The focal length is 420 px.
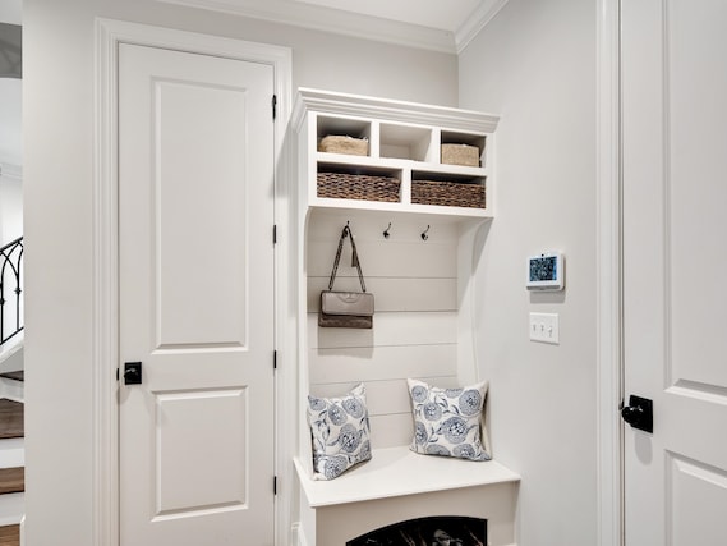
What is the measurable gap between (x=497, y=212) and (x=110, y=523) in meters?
2.16

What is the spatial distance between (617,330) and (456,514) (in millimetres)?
983

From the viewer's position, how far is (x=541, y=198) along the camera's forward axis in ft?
5.60

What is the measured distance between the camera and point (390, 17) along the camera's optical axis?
214cm

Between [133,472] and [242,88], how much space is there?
1.79 metres

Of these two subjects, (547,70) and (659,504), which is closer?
(659,504)

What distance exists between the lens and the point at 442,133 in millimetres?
2005

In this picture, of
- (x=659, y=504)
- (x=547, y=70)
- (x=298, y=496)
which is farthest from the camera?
(x=298, y=496)

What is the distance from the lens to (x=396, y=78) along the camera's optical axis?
2232 mm

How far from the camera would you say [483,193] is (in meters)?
2.00

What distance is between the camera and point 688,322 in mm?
1209

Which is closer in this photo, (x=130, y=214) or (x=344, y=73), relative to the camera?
(x=130, y=214)

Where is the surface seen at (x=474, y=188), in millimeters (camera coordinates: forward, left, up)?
(1988, -513, 392)

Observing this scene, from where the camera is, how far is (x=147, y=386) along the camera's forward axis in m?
1.81

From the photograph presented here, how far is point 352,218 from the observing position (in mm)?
2081

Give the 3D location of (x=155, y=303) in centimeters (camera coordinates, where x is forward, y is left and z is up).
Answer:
(183, 92, -14)

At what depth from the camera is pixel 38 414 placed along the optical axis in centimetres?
167

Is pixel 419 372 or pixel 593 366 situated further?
pixel 419 372

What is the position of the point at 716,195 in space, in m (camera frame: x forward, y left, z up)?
(1.14, -0.92, 0.20)

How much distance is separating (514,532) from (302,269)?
1.45 metres

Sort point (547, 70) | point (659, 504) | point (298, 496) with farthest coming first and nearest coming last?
1. point (298, 496)
2. point (547, 70)
3. point (659, 504)

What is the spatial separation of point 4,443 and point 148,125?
6.98 ft

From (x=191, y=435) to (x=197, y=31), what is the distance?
1.83 meters
